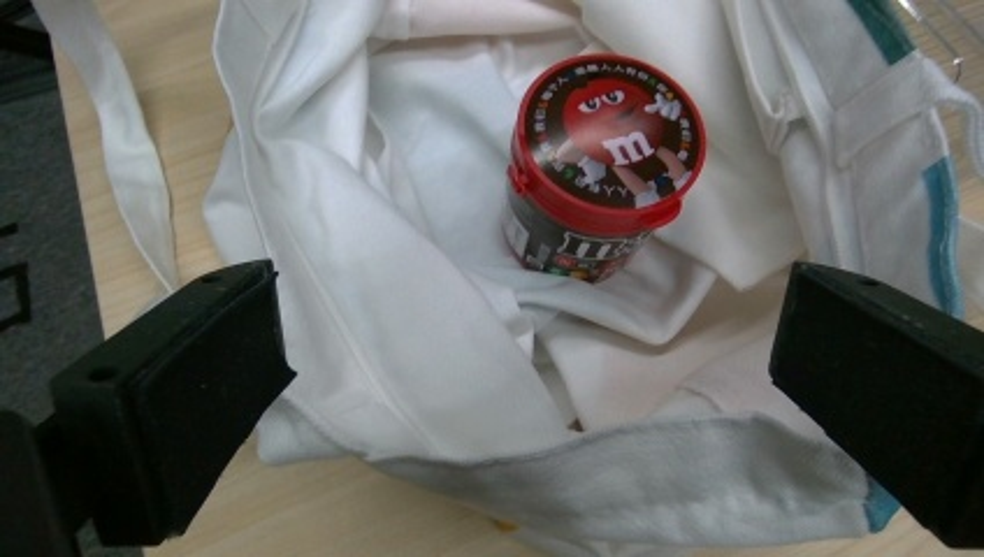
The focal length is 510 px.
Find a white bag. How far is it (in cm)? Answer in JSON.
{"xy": [460, 351], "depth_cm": 16.6}
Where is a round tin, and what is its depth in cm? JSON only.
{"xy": [609, 142], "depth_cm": 16.3}
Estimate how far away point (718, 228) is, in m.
0.211
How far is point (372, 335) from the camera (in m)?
0.166
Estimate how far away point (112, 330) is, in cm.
22.5
